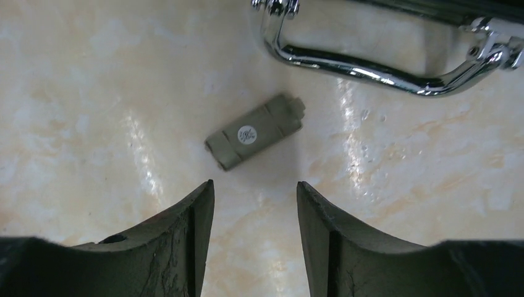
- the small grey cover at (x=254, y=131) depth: 15.8 cm
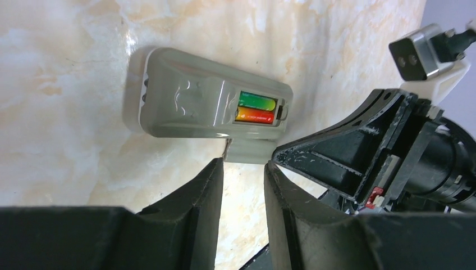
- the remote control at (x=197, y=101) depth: 13.9 cm
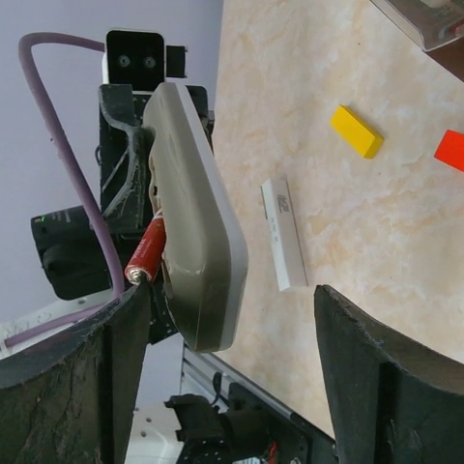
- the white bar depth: 54.2 cm
